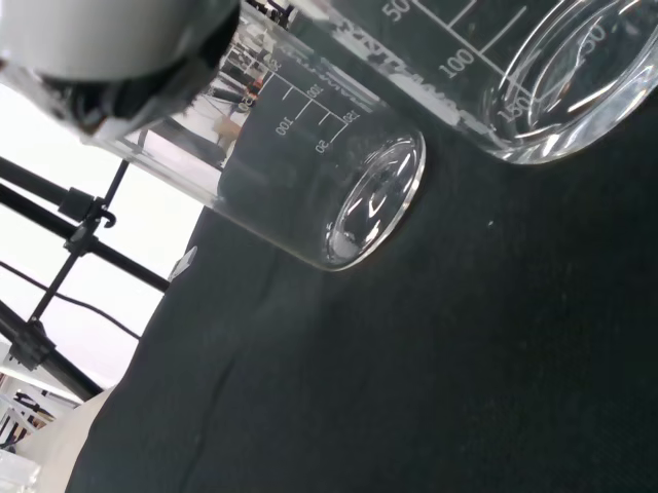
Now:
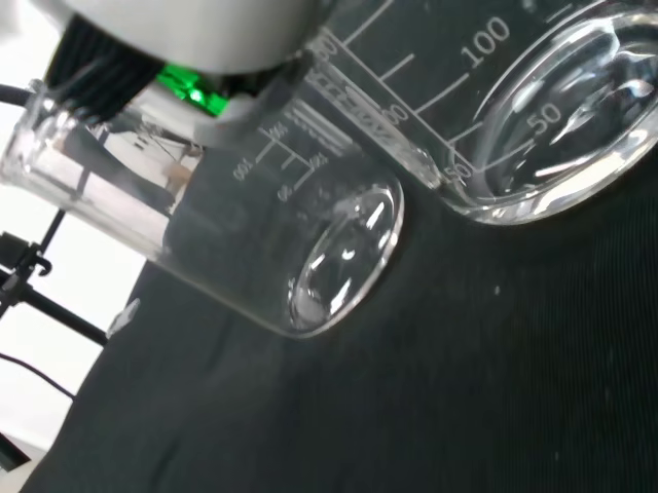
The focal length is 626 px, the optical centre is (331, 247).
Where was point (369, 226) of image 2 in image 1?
[396, 174]
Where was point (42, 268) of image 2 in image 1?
[107, 220]
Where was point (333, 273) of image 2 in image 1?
[364, 216]
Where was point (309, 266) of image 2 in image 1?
[345, 211]
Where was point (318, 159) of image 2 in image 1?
[350, 116]
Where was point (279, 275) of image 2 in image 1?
[318, 218]
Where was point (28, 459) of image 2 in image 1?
[101, 390]
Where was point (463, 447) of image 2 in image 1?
[457, 346]
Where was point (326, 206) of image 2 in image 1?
[358, 158]
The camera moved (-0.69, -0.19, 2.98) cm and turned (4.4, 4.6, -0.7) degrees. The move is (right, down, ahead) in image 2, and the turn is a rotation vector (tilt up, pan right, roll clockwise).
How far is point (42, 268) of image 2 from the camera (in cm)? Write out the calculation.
Same point in image 1: (107, 220)
Lens distortion: small
Without the rotation = (107, 220) rotated by (-4.4, -4.6, 0.7) degrees = (49, 265)
Disparity in x = 49 − 42 = 7 px, too small to triangulate
Depth by eye ≈ 67.4 cm
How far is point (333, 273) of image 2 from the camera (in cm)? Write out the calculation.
Same point in image 1: (364, 216)
Lens distortion: small
Without the rotation = (364, 216) rotated by (-4.4, -4.6, 0.7) degrees = (314, 264)
Disparity in x = 314 − 333 = -19 px
Pixels from centre = 314 − 331 = -17 px
Depth = (focal length × move right − pixels from centre × move ahead) ÷ disparity = (626 × (-0.69) − (-17) × 2.98) ÷ (-19) = (-431.94 − (-50.66)) ÷ (-19) = -381.28 ÷ (-19) = 20.1 cm
